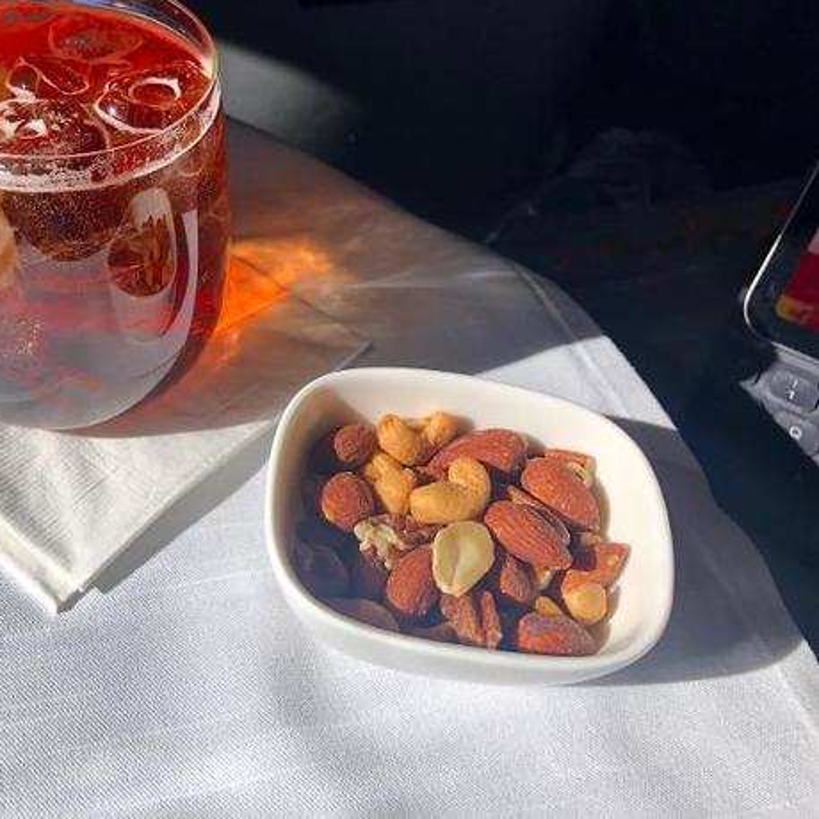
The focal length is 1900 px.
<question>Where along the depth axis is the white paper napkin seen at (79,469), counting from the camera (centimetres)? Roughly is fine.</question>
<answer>48 cm</answer>
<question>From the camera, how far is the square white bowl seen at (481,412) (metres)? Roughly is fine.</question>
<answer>0.47 m</answer>
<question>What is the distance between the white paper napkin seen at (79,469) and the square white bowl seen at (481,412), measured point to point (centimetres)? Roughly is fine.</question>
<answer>10 cm</answer>
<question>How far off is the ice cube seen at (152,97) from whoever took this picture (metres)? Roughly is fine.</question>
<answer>0.46 m</answer>
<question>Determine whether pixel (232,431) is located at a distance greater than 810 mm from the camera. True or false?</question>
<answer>False</answer>
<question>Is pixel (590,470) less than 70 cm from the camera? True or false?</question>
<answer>True</answer>
